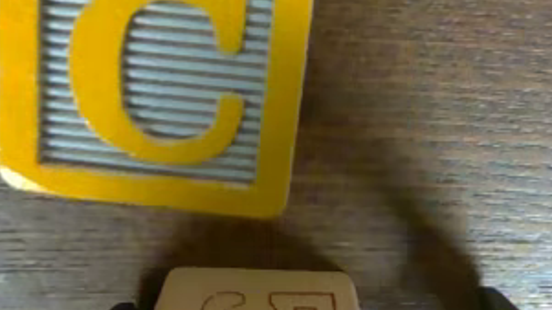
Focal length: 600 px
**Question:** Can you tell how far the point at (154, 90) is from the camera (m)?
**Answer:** 0.062 m

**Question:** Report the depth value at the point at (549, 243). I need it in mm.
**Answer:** 101 mm

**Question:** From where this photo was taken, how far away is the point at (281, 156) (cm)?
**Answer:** 6.4 cm

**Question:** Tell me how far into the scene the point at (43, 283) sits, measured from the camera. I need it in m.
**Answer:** 0.105 m

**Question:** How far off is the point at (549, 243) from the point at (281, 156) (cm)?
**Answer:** 6.1 cm

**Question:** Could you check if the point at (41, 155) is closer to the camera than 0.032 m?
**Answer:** No

